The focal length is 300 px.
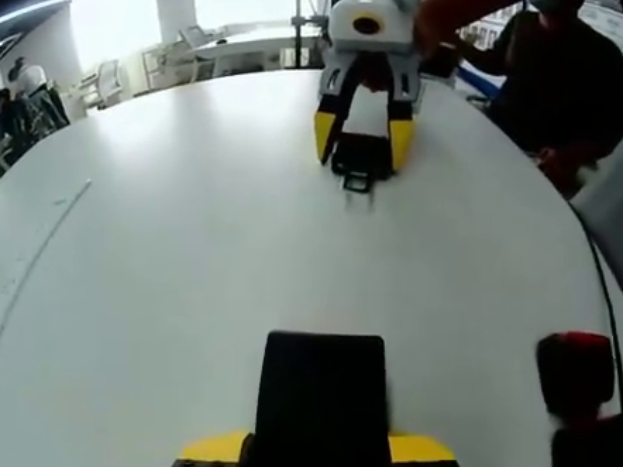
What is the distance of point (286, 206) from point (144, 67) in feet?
14.487

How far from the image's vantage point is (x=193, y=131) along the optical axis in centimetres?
35.3

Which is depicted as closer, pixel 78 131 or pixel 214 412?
pixel 214 412

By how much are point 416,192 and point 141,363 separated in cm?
23.8

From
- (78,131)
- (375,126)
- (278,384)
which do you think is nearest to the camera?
(278,384)

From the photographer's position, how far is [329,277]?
17.8 centimetres

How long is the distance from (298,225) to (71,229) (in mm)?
227

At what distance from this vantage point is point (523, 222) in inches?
8.83

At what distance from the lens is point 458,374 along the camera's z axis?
0.429 feet

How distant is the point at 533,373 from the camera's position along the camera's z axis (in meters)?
0.126

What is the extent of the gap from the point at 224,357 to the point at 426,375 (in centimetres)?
10.5

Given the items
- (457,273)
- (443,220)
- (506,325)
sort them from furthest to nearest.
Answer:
(443,220), (457,273), (506,325)

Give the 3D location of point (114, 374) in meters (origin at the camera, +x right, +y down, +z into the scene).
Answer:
(-0.113, 0.074, 0.129)

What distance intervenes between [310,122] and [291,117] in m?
0.030

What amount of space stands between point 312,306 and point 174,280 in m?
0.092

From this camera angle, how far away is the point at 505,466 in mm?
90

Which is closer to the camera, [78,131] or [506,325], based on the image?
[506,325]

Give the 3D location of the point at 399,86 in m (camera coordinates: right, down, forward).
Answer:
(0.080, -0.141, 0.249)

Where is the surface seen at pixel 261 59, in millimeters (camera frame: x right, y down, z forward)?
(-432, -1574, 2334)

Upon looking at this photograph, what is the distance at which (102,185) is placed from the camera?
0.279 meters

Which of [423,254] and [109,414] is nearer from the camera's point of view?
[109,414]

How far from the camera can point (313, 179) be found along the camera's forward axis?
0.255 metres

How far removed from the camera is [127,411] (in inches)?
4.51
